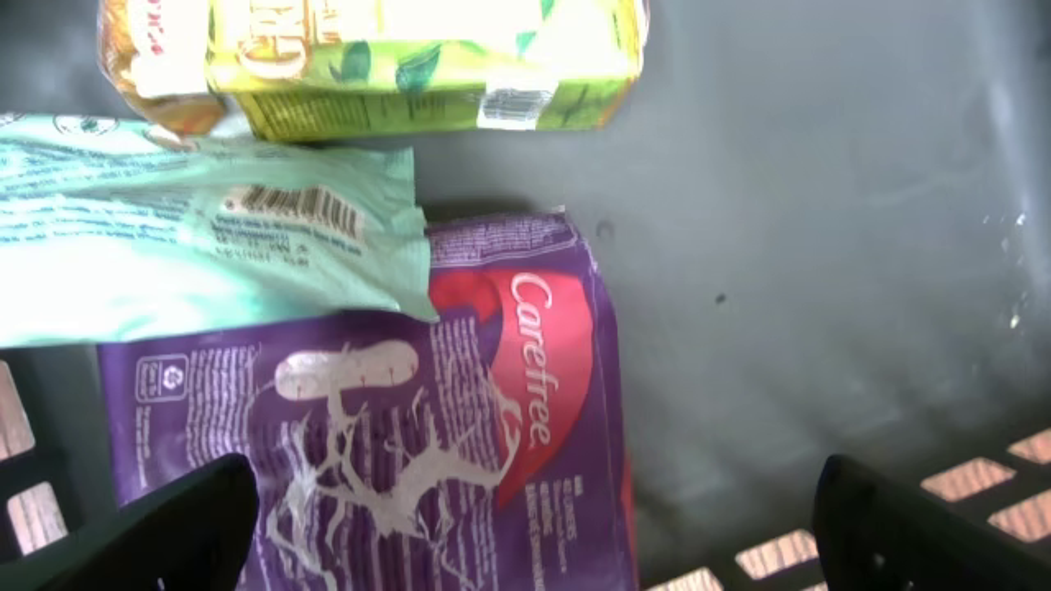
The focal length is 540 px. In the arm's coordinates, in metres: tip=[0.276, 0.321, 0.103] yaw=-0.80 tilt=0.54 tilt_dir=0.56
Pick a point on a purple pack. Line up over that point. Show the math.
Purple pack: pixel (429, 434)
Spot straight below the gripper: (511, 458)
Gap right in the image ≈ -0.018 m
Gap up in the image ≈ 0.005 m
Image right, in the arm's axes = (cos(yaw), sin(yaw)) = (cos(-0.80), sin(-0.80)) = (0.697, -0.717)
Image up, in the arm's axes = (-sin(yaw), cos(yaw)) = (0.717, 0.697)
Move = gap right * image right + gap up * image up = -0.018 * (0.697, -0.717) + 0.005 * (0.717, 0.697) = (-0.009, 0.016) m
Goal = tip + move = (0.276, 0.321) + (-0.009, 0.016) = (0.267, 0.337) m
Length of the move = sqrt((-0.009)^2 + 0.016^2) = 0.018 m
Already lined up (within 0.02 m)? 0.018 < 0.02, so yes
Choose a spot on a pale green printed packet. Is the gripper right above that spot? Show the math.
Pale green printed packet: pixel (176, 237)
Spot straight below the gripper: (511, 458)
Gap right in the image ≈ -0.066 m
Gap up in the image ≈ 0.045 m
Image right, in the arm's axes = (cos(yaw), sin(yaw)) = (cos(-0.80), sin(-0.80)) = (0.697, -0.717)
Image up, in the arm's axes = (-sin(yaw), cos(yaw)) = (0.717, 0.697)
Move = gap right * image right + gap up * image up = -0.066 * (0.697, -0.717) + 0.045 * (0.717, 0.697) = (-0.014, 0.079) m
Goal = tip + move = (0.276, 0.321) + (-0.014, 0.079) = (0.262, 0.400) m
Length of the move = sqrt((-0.014)^2 + 0.079^2) = 0.080 m
Lined up (within 0.02 m)? 0.080 >= 0.02, so no
